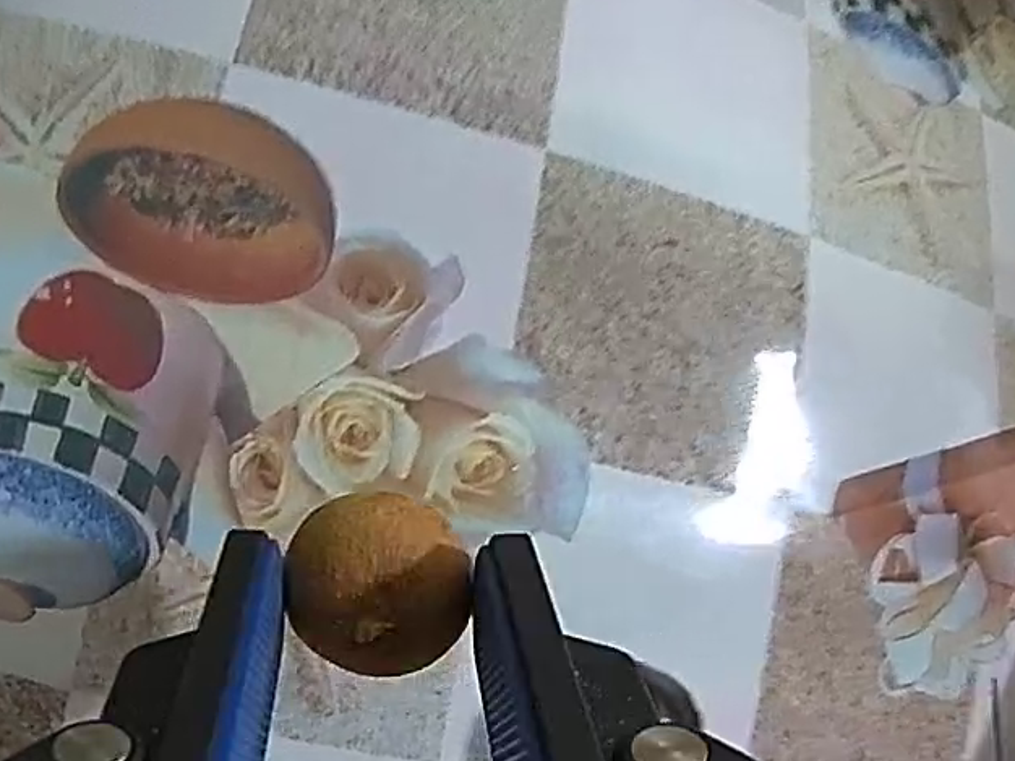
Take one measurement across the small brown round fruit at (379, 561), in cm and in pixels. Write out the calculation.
Physical span: about 2.5 cm
Endpoints: (379, 492), (379, 677)
Span in pixels = 677 - 492 = 185 px
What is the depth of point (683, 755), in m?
0.07
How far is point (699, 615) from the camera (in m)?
0.18
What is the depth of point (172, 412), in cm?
17.5
